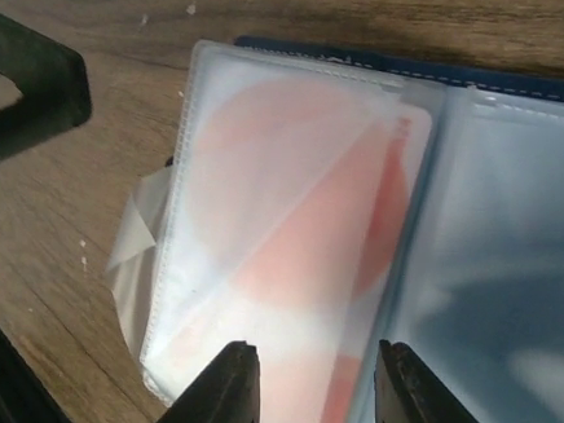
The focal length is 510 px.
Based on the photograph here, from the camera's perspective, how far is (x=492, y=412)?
9.4cm

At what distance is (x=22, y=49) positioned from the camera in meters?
0.106

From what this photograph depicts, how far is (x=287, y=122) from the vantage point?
0.115 metres

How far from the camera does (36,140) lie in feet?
0.374

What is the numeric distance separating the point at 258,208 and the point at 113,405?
154mm

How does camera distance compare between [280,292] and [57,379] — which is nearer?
[280,292]

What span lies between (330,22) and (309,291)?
7.2 centimetres

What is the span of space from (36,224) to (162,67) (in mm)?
145

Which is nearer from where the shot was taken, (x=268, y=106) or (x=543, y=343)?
(x=543, y=343)

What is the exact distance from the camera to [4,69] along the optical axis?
10.8cm

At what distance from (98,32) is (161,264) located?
14.5cm

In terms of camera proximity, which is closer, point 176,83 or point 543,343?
point 543,343

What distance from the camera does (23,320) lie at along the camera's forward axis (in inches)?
12.03

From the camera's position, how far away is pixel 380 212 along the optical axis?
107mm

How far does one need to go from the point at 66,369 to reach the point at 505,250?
240mm

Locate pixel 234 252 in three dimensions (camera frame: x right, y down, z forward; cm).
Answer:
(-1.1, 1.0, 12.5)

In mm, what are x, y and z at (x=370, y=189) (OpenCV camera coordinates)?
(19, -5, 107)

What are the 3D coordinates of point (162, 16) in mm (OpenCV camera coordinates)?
(-46, -76, 194)

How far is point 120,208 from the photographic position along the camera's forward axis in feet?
0.718

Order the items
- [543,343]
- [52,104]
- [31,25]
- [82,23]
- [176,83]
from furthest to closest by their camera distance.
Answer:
[31,25]
[82,23]
[176,83]
[52,104]
[543,343]

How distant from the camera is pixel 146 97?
20.3 cm

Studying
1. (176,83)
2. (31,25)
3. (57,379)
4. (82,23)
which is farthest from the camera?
(31,25)

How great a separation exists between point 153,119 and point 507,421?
160 mm
